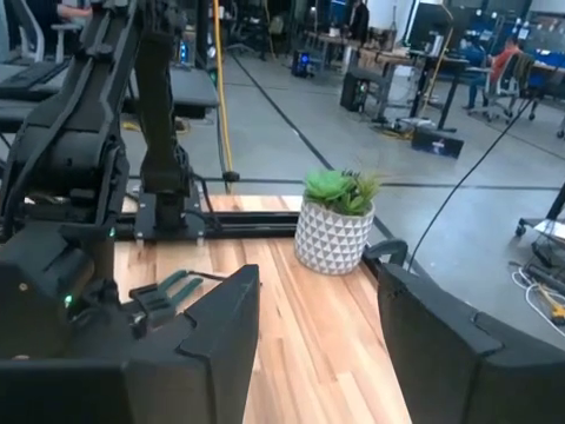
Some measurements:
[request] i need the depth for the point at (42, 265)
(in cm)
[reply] It's 24.5 cm away.
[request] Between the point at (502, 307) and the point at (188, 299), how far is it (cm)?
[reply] Straight line: 203.7 cm.
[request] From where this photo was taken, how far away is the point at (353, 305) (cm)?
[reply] That's 63.2 cm.
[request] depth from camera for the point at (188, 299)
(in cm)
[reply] About 58.8 cm from the camera.
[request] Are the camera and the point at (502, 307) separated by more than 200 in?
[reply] Nope.
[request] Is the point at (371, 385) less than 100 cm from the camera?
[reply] Yep.
